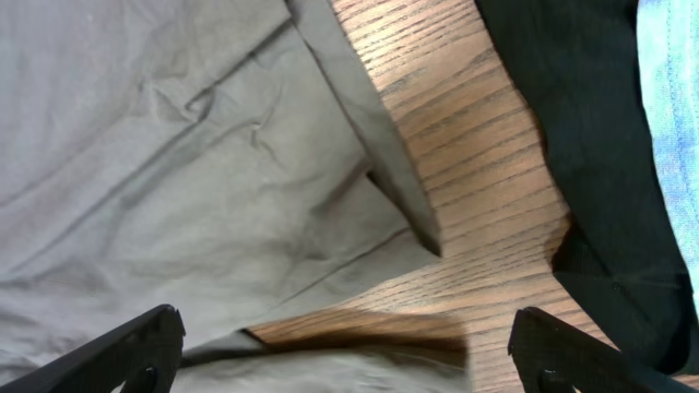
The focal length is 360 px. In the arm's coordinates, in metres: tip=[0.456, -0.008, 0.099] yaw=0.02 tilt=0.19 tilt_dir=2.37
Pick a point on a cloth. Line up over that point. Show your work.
Cloth: pixel (200, 137)
Where the gripper would land: (373, 204)
Offset right in the image ≈ -0.098 m
Offset up in the image ≈ 0.034 m
Image right, in the arm's axes = (cos(yaw), sin(yaw)) = (cos(0.02), sin(0.02)) = (1.000, 0.020)
Image up, in the arm's axes = (-sin(yaw), cos(yaw)) = (-0.020, 1.000)
Move = offset right × image right + offset up × image up = -0.098 × (1.000, 0.020) + 0.034 × (-0.020, 1.000) = (-0.099, 0.032) m
New position = tip + move = (0.456, -0.008) + (-0.099, 0.032) = (0.357, 0.024) m
Length of the move = √((-0.099)² + 0.032²) = 0.104 m
Lined up already (within 0.02 m)? 0.104 ≥ 0.02, so no
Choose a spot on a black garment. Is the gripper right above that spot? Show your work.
Black garment: pixel (564, 39)
Where the gripper would land: (373, 204)
Offset right in the image ≈ 0.082 m
Offset up in the image ≈ 0.081 m
Image right, in the arm's axes = (cos(yaw), sin(yaw)) = (cos(0.02), sin(0.02)) = (1.000, 0.020)
Image up, in the arm's axes = (-sin(yaw), cos(yaw)) = (-0.020, 1.000)
Move = offset right × image right + offset up × image up = 0.082 × (1.000, 0.020) + 0.081 × (-0.020, 1.000) = (0.080, 0.083) m
New position = tip + move = (0.456, -0.008) + (0.080, 0.083) = (0.536, 0.075) m
Length of the move = √(0.080² + 0.083²) = 0.115 m
Lined up (within 0.02 m)? 0.115 ≥ 0.02, so no
